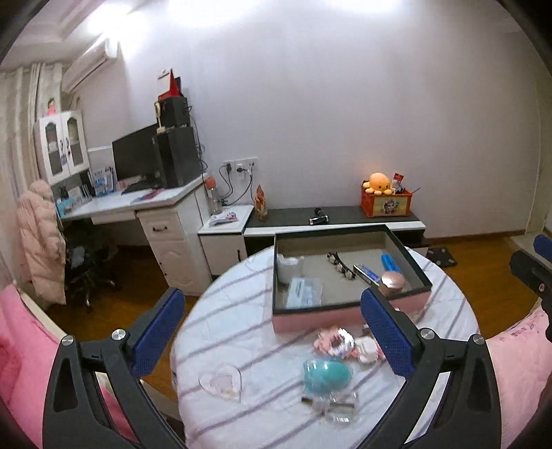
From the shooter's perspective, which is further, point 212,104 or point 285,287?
point 212,104

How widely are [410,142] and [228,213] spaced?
1436 mm

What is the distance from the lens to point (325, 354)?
0.850ft

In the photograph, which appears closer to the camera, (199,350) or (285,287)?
(199,350)

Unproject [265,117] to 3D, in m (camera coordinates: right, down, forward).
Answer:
(-0.034, -0.734, 1.293)

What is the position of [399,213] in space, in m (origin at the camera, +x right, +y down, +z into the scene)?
(0.873, -0.093, 1.257)

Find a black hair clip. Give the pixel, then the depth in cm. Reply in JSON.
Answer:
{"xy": [340, 264], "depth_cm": 43.3}

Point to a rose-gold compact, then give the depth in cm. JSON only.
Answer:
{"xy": [392, 282], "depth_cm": 31.3}

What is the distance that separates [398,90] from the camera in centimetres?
105.7

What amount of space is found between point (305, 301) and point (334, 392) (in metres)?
0.162

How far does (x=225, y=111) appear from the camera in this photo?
50.95 inches

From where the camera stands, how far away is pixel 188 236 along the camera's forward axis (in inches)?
47.49

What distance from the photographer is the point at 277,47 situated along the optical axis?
1042 mm

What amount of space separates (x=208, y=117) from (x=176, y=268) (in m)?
1.063

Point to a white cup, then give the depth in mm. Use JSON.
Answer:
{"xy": [288, 268], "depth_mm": 404}

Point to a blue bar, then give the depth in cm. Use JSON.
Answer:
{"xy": [390, 263], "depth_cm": 41.3}

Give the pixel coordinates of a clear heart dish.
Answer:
(223, 382)

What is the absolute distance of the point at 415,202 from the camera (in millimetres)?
1415

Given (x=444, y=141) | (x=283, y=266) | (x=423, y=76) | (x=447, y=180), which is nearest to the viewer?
(x=283, y=266)

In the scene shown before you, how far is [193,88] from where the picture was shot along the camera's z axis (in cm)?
122.5

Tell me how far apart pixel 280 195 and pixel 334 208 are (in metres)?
0.401

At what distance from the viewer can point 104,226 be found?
1.938 m

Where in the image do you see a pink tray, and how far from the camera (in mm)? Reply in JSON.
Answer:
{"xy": [311, 320], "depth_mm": 305}
